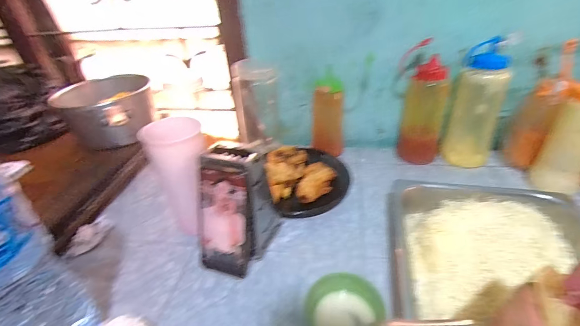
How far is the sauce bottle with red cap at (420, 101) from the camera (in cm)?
63.2
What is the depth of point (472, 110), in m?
0.570
